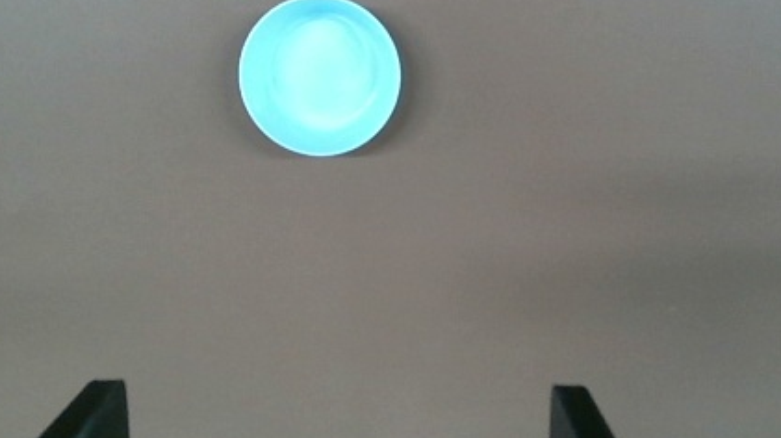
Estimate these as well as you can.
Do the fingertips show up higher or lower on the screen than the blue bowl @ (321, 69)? lower
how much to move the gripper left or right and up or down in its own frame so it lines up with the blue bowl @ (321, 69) 0.043 m to the left; 0.066 m up
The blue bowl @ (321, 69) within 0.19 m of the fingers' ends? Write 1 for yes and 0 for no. 0
